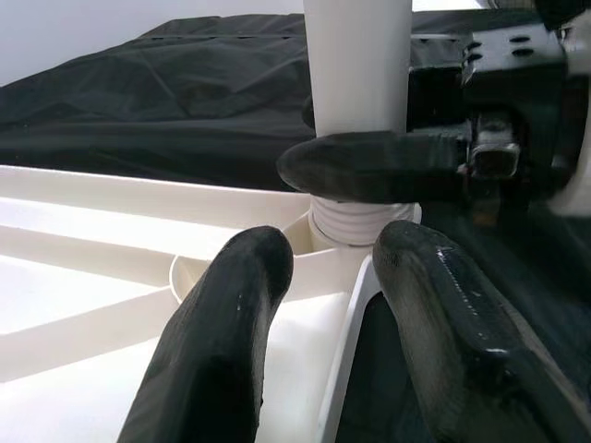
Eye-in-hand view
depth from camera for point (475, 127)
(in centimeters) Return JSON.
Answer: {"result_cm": 11.4}
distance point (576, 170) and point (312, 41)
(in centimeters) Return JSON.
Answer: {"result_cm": 8.8}
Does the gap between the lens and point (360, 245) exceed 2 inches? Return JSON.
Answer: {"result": true}
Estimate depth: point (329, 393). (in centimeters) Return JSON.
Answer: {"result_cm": 11.7}
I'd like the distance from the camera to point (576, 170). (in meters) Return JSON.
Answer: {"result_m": 0.108}
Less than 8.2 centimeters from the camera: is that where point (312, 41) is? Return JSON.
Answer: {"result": false}
